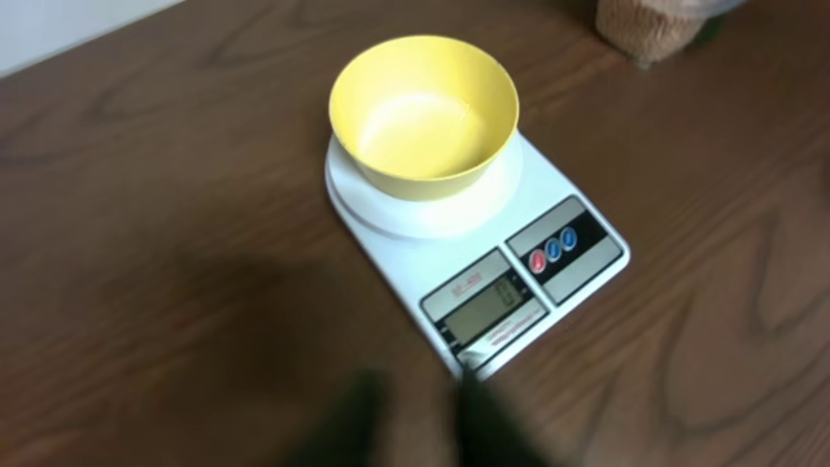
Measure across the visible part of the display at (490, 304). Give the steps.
Physical span ≈ 5.1 cm
Opposite edges: (453, 332), (514, 287)
Apparent span = √((514 − 453)² + (332 − 287)²) = 76 px
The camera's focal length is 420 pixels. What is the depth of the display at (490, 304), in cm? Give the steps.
Depth = focal length × physical span ÷ apparent span = 420 × 5.1 ÷ 76 = 28.2 cm
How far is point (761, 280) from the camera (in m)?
0.300
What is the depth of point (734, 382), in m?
0.268
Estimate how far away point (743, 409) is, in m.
0.260
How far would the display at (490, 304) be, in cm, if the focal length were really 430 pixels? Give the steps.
Depth = focal length × physical span ÷ apparent span = 430 × 5.1 ÷ 76 = 28.9 cm
